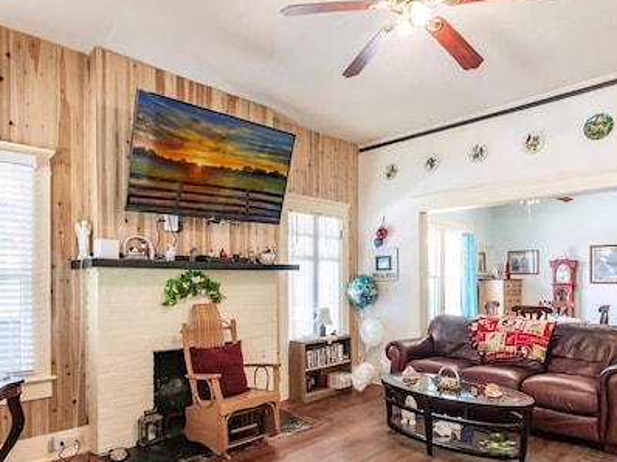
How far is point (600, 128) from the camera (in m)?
3.883
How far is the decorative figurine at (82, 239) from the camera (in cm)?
329.3
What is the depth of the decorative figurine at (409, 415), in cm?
392.0
